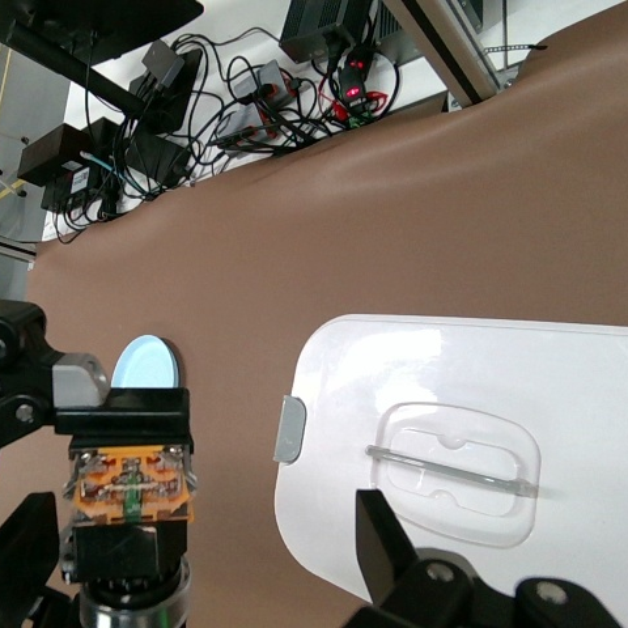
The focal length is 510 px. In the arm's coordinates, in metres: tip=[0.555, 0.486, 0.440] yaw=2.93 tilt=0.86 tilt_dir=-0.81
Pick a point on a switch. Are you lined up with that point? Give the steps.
Switch: pixel (131, 501)
Where the gripper would land if lowered vertically: (206, 500)
Gap right in the image ≈ 0.002 m
Gap up in the image ≈ 0.000 m
Image right, in the arm's axes = (cos(yaw), sin(yaw)) = (cos(2.93), sin(2.93)) = (-0.978, 0.210)
Image up, in the arm's axes = (-sin(yaw), cos(yaw)) = (-0.210, -0.978)
Move = gap right × image right + gap up × image up = 0.002 × (-0.978, 0.210) + 0.000 × (-0.210, -0.978) = (-0.002, 0.000) m
Goal = tip + move = (0.555, 0.486) + (-0.002, 0.000) = (0.553, 0.486) m
Distance to move = √((-0.002)² + 0.000²) = 0.002 m
Lined up (within 0.02 m)? 0.002 < 0.02, so yes
